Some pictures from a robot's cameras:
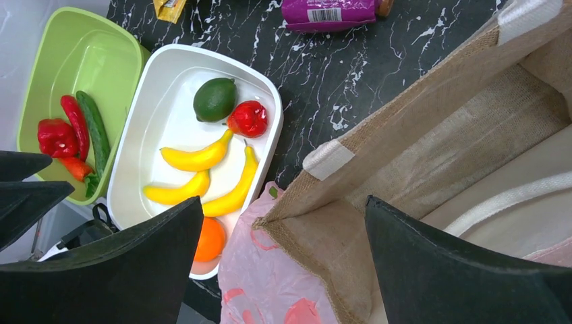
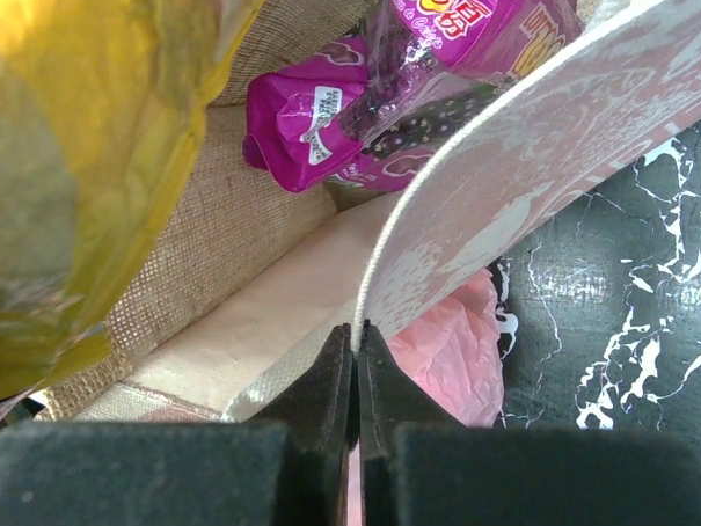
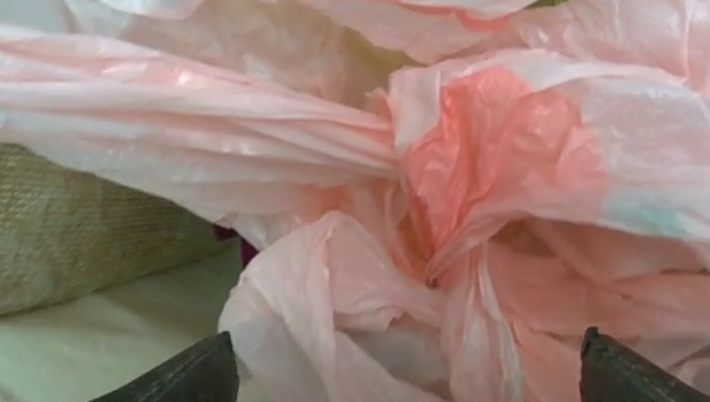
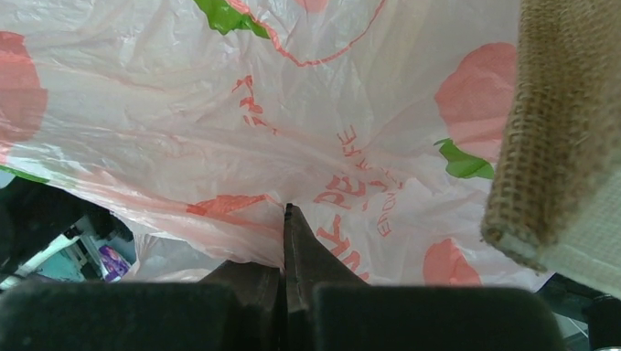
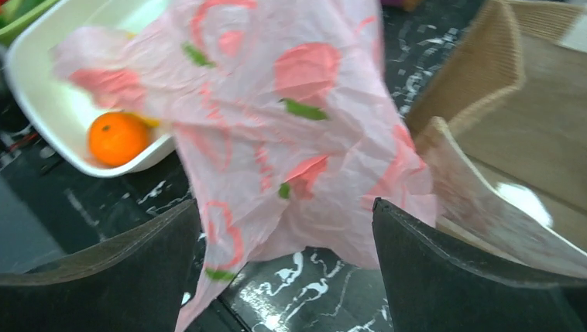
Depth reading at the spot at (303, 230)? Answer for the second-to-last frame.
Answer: 11.7 cm
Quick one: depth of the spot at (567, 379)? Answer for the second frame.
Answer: 32.4 cm
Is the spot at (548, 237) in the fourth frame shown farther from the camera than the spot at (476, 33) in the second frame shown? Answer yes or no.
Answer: no
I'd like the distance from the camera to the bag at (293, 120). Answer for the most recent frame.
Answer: 28.0 cm
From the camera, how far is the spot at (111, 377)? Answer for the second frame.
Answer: 22.5 cm
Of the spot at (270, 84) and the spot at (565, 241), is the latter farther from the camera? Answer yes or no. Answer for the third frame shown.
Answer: yes
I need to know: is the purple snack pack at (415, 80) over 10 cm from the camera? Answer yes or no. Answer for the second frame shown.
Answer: yes
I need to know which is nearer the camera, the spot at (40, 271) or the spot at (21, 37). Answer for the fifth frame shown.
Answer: the spot at (40, 271)
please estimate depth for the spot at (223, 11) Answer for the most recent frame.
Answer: 29.8 cm
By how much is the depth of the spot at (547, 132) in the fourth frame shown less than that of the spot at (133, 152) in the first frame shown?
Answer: 47.7 cm
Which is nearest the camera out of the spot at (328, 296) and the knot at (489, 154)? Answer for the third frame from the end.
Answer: the knot at (489, 154)
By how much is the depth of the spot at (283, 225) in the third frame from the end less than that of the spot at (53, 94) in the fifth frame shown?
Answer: 32.9 cm
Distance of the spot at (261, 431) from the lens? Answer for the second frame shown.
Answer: 3.4 cm
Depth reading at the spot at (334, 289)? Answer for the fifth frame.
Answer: 44.0 cm
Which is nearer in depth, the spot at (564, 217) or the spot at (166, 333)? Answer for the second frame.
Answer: the spot at (166, 333)
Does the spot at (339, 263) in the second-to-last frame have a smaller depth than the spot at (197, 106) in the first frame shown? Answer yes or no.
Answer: yes
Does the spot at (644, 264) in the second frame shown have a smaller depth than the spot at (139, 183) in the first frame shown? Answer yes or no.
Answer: yes
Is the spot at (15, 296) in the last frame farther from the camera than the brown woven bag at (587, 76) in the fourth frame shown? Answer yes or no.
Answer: no
